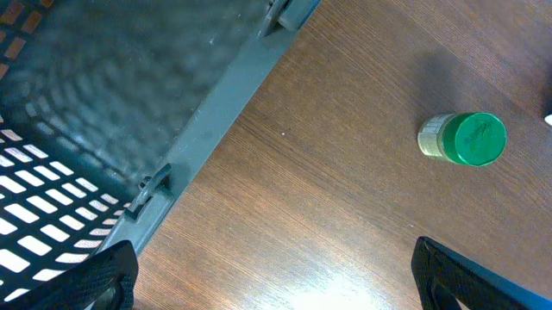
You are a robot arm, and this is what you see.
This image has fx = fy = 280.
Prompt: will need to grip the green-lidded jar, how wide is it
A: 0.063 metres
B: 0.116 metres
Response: A: 0.063 metres

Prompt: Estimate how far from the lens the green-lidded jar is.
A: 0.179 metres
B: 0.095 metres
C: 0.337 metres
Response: C: 0.337 metres

